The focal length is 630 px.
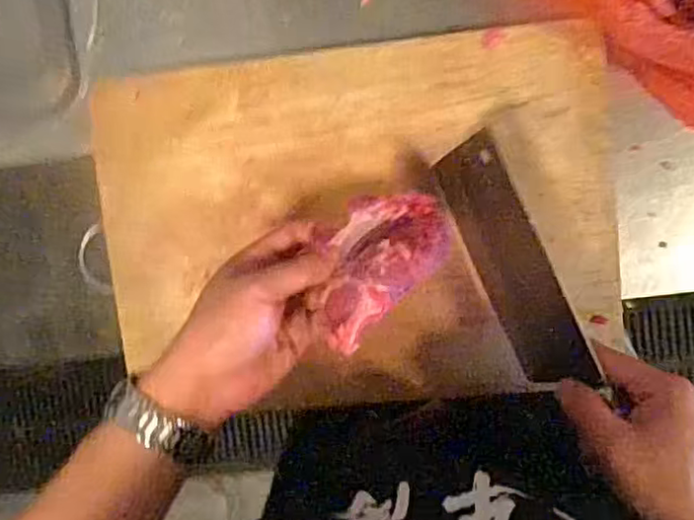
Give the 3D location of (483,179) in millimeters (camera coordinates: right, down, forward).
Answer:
(92, -54, 420)

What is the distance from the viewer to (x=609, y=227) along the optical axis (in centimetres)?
47.2

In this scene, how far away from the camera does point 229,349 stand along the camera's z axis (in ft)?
1.179

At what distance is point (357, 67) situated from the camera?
1.546ft

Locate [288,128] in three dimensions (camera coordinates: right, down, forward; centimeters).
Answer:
(-4.5, -10.1, 48.4)

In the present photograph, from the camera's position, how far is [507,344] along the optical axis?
1.576 feet

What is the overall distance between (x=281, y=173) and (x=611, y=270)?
0.869ft

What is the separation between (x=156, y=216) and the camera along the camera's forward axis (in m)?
0.491

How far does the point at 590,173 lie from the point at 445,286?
13.9cm

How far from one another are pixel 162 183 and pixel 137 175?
0.019 m

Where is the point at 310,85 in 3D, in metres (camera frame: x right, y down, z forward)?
(-0.028, -0.133, 0.476)

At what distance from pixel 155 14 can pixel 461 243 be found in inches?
11.98

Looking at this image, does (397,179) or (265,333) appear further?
(397,179)

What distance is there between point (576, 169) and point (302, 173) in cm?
20.8

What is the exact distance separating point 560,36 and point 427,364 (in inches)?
10.45

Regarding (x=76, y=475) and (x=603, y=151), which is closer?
(x=76, y=475)

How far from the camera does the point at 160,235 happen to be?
494mm

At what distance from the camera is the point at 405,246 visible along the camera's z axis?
339 mm

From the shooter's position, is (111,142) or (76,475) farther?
(111,142)

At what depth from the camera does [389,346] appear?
0.500 meters

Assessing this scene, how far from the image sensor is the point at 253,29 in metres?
0.500
